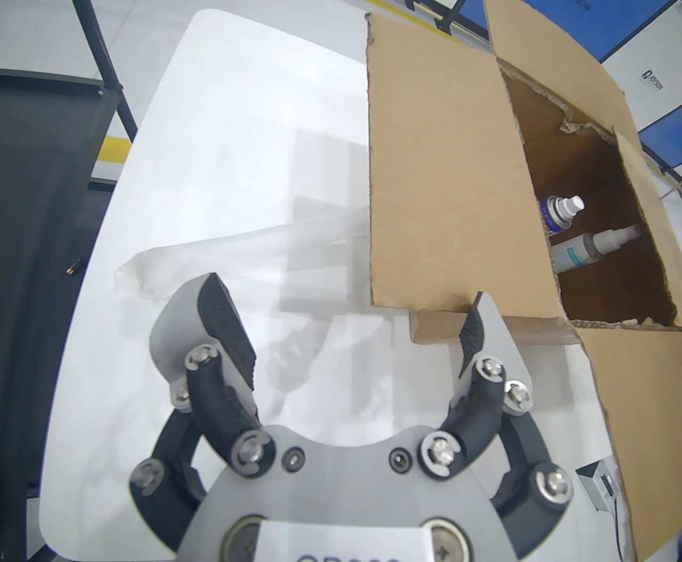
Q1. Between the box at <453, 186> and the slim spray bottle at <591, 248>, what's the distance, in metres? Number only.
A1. 0.275

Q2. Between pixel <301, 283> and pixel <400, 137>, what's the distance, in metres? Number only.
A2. 0.161

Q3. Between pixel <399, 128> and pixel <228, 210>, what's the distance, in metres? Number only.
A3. 0.183

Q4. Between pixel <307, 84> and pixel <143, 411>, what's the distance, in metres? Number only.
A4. 0.413

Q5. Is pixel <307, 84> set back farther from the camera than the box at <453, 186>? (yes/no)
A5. yes

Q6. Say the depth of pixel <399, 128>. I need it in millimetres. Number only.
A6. 155

